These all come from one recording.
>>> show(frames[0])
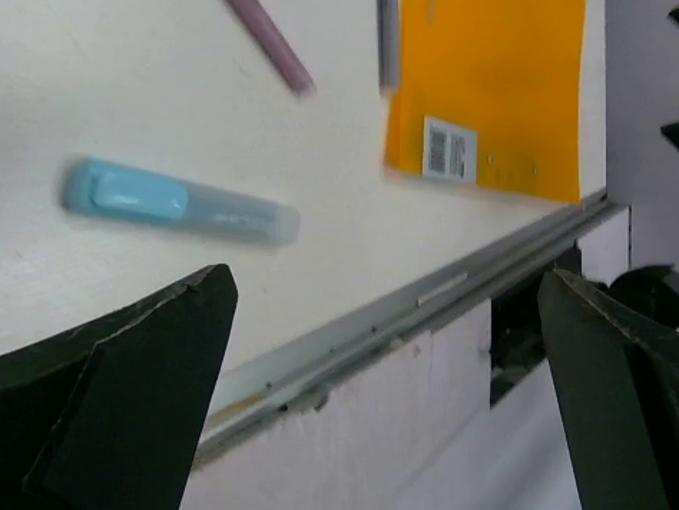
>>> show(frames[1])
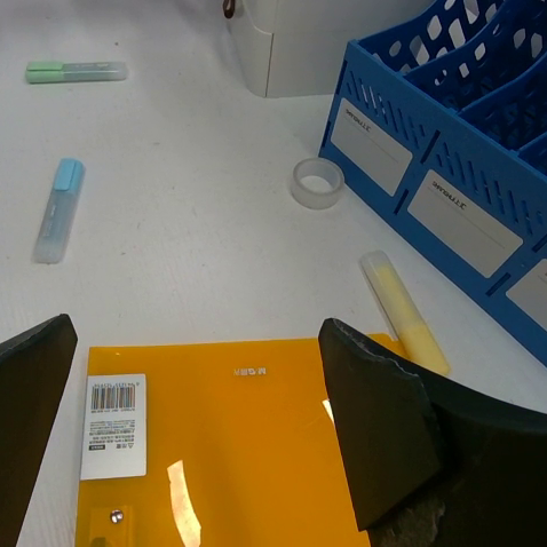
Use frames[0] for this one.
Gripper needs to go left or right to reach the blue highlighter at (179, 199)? Left
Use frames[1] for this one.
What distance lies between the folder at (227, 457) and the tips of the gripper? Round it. 19 cm
